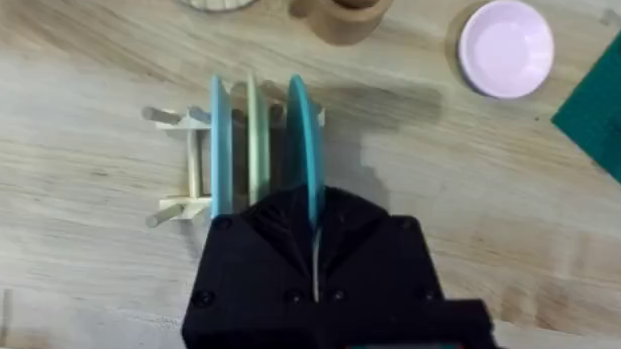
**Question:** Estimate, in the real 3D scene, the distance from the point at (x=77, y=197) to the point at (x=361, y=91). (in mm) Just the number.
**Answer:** 238

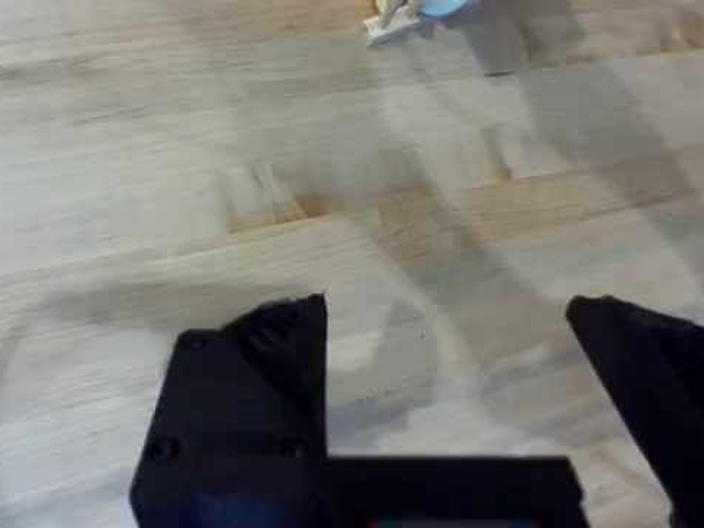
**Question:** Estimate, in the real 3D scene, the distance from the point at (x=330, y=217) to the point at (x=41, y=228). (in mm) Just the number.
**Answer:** 195

